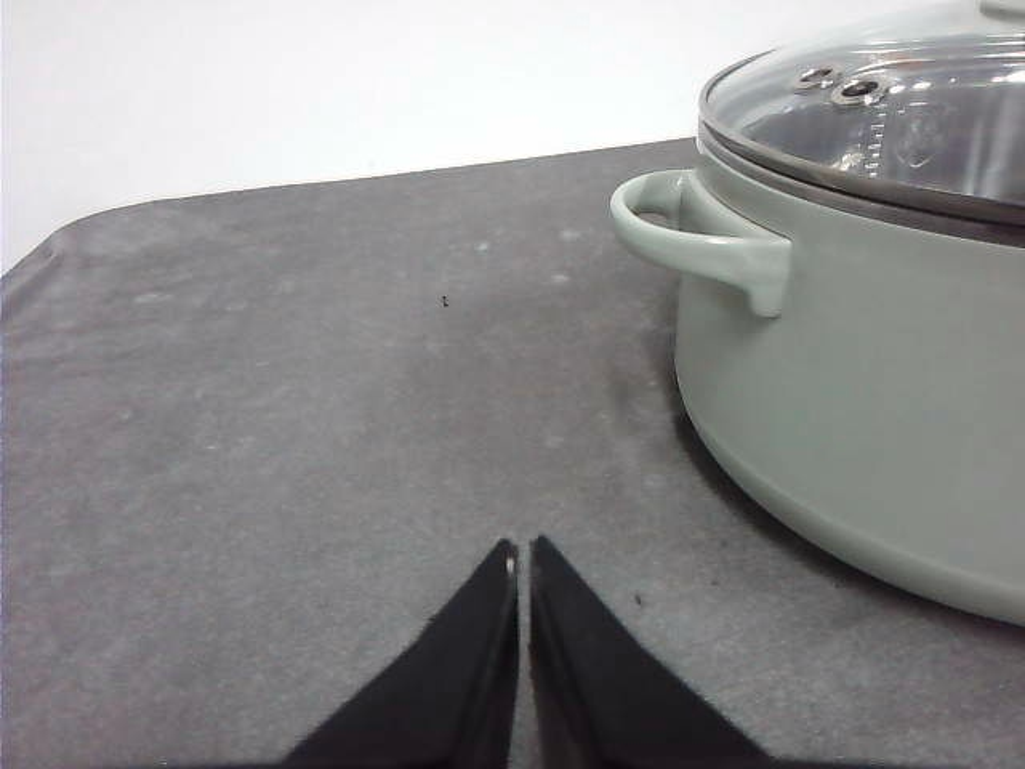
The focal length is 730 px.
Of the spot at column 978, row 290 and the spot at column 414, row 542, the spot at column 978, row 290 is higher.
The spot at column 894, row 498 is 5.6 centimeters above the work surface.
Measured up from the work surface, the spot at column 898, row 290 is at 11.9 centimeters.
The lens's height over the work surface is 21.1 centimeters.
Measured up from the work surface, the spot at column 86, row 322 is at 0.0 centimeters.
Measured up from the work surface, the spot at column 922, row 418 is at 8.5 centimeters.
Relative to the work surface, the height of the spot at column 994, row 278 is 12.8 centimeters.
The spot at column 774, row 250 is 12.2 centimeters above the work surface.
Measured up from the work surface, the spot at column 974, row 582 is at 3.5 centimeters.
